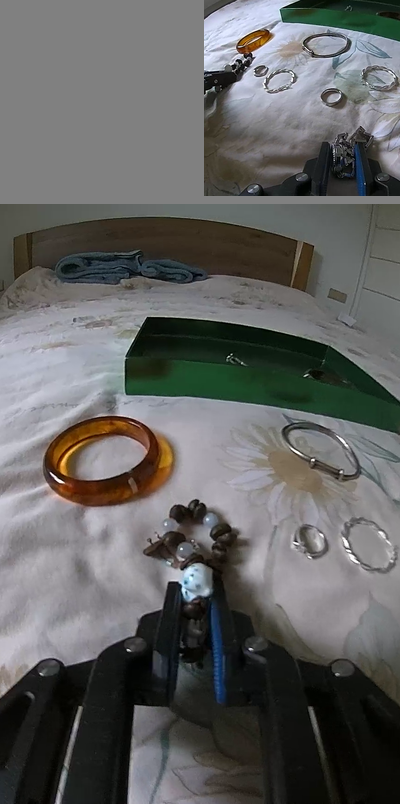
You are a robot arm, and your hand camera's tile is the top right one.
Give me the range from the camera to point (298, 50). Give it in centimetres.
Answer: From where the picture was taken, point (298, 50) is about 22.5 cm away.
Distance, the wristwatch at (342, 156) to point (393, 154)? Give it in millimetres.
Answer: distance from the wristwatch at (342, 156) to point (393, 154) is roughly 38 mm
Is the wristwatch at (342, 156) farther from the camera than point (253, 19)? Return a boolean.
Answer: false
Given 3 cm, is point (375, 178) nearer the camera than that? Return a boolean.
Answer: false
